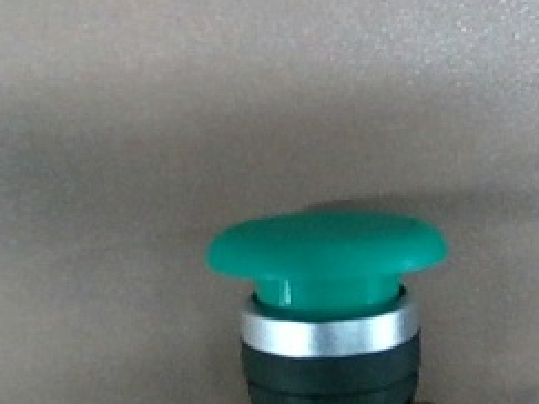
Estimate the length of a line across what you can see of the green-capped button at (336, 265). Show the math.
Actual span ≈ 3.5 cm
Edges: (209, 265), (433, 265)
Span in pixels = 433 - 209 = 224 px
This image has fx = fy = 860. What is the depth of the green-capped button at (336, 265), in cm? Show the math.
Distance from the camera = focal length · actual span / span in pixels = 860 · 3.5 / 224 = 13.4 cm
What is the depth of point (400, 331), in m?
0.134
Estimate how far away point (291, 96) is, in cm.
15.5
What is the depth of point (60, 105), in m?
0.154
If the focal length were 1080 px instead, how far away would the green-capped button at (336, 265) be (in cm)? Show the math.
Distance from the camera = focal length · actual span / span in pixels = 1080 · 3.5 / 224 = 16.9 cm
